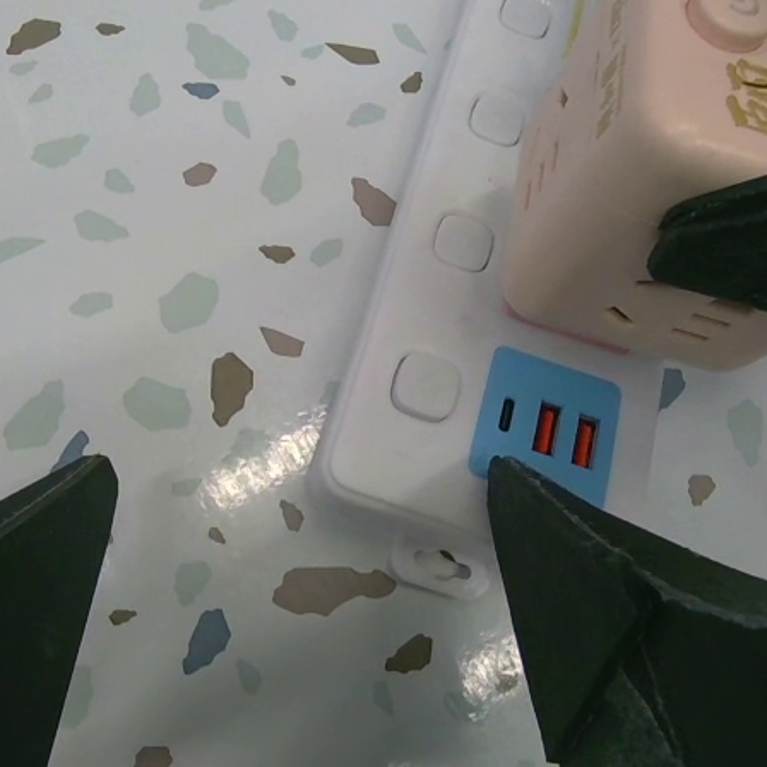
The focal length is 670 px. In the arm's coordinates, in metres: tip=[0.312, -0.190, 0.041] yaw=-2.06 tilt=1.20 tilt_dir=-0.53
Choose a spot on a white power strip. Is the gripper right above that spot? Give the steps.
White power strip: pixel (454, 273)
Going straight down, the gripper lands at: (293, 494)
Error right in the image ≈ 0.039 m
Error up in the image ≈ 0.051 m
Image right, in the arm's axes = (cos(yaw), sin(yaw)) = (cos(-2.06), sin(-2.06)) = (-0.470, -0.883)
Image up, in the arm's axes = (-sin(yaw), cos(yaw)) = (0.883, -0.470)
Move = error right × image right + error up × image up = 0.039 × (-0.470, -0.883) + 0.051 × (0.883, -0.470) = (0.027, -0.058) m
New position = tip + move = (0.312, -0.190) + (0.027, -0.058) = (0.339, -0.248) m
Length of the move = √(0.027² + (-0.058)²) = 0.064 m
Lined up (within 0.02 m)? 0.064 ≥ 0.02, so no
